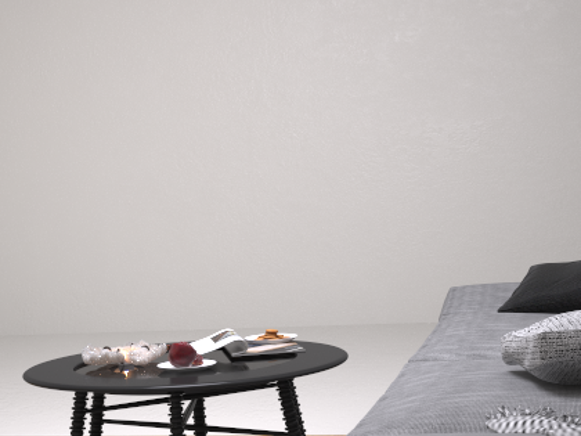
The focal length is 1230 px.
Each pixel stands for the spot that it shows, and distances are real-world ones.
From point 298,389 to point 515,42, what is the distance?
10.8ft

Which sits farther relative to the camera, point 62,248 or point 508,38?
point 62,248

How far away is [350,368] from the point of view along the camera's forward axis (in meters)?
6.31

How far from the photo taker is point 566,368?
2.66 m

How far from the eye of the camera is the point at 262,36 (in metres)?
8.36

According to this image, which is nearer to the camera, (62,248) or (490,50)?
(490,50)

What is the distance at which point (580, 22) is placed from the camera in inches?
312

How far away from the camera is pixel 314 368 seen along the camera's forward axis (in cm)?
328

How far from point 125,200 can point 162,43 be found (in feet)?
3.70

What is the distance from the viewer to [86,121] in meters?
8.64

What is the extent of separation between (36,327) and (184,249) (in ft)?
4.16

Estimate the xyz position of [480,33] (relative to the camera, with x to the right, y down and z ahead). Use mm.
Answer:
(1217, -1189, 8064)

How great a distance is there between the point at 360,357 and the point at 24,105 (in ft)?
11.3

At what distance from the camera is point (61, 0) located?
8.65 m

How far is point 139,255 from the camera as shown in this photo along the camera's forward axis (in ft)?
28.2

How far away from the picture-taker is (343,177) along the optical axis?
828 centimetres

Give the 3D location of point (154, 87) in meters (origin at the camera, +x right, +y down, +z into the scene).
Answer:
(-0.96, -0.91, 8.53)

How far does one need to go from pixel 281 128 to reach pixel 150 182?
1.01 m

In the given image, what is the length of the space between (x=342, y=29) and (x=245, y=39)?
26.2 inches

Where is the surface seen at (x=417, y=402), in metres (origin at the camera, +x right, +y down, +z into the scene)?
(0.26, 0.39, 2.63)
